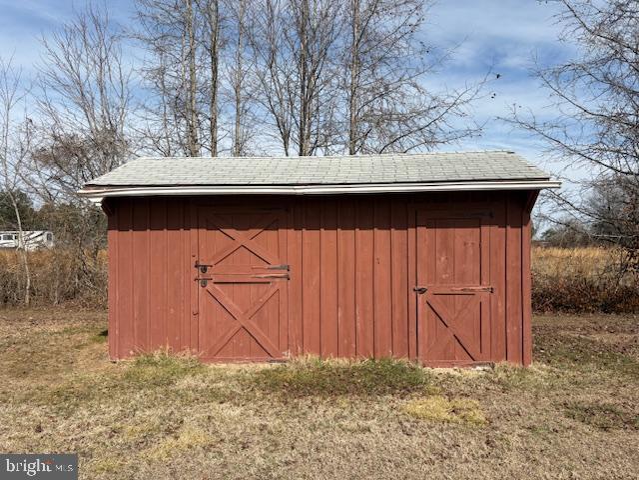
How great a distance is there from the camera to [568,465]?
11.9 ft

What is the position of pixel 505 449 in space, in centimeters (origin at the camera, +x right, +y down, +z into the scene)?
(150, 168, 392)

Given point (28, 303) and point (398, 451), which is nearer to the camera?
point (398, 451)

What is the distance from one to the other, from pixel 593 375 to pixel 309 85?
1200cm

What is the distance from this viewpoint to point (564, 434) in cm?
423

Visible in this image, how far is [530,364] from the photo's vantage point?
6367 millimetres

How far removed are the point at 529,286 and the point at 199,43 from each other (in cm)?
1325

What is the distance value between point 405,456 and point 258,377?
8.49ft

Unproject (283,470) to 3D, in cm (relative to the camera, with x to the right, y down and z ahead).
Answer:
(-27, 169, 359)

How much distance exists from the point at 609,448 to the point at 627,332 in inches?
240

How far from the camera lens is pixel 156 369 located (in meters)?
6.20

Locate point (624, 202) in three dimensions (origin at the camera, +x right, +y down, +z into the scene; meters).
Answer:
(7.37, -0.90, 11.77)

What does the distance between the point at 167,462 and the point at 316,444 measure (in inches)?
46.5

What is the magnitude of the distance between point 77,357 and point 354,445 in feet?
16.7

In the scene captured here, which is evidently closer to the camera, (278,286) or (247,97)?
(278,286)

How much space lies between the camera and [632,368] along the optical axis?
21.2 feet

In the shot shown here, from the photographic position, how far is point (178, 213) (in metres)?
6.68

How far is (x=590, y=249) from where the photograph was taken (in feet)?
40.4

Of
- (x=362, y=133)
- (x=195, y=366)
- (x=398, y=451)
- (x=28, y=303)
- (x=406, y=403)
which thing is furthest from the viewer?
(x=362, y=133)

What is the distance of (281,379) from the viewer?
5.84m

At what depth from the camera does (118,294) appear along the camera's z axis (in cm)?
669

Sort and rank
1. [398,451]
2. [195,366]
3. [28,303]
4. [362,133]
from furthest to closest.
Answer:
[362,133], [28,303], [195,366], [398,451]
